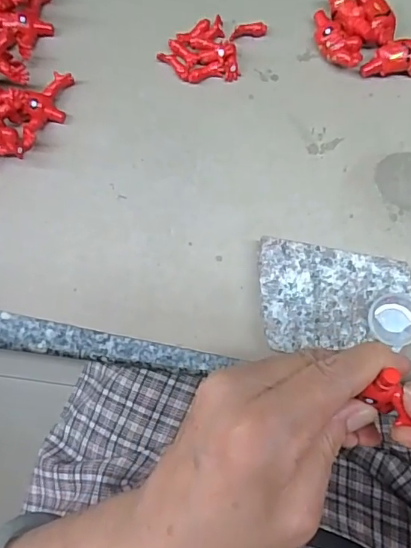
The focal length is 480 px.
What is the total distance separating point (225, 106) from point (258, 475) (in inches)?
8.51

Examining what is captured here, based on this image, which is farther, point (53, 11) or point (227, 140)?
point (53, 11)

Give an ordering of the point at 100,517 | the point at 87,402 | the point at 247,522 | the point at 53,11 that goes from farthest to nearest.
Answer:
the point at 87,402 → the point at 53,11 → the point at 100,517 → the point at 247,522

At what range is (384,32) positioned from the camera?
10.90 inches

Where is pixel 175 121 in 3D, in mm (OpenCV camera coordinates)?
(-18, -94, 293)

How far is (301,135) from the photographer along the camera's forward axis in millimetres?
285

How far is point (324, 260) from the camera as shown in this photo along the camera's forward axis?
0.26 m

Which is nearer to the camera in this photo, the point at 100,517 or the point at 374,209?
the point at 100,517

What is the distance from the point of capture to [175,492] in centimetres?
17.9

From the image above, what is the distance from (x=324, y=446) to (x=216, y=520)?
0.173 feet

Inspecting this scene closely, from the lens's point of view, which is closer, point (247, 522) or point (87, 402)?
point (247, 522)

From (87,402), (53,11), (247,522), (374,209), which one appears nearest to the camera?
(247,522)

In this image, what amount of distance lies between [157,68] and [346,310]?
185 millimetres

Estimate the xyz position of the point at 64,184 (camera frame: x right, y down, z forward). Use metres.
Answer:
(-0.087, -0.055, 0.296)

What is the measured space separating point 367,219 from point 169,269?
0.12 m

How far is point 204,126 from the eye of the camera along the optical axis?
11.47 inches

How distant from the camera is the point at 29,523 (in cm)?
23.7

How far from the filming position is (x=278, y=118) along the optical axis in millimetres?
289

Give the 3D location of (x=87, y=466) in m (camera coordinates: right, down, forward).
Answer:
(-0.085, 0.139, 0.346)

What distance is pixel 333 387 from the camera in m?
0.17

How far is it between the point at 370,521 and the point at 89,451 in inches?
8.30

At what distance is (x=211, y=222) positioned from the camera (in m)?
0.28

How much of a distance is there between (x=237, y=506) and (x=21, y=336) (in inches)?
7.26
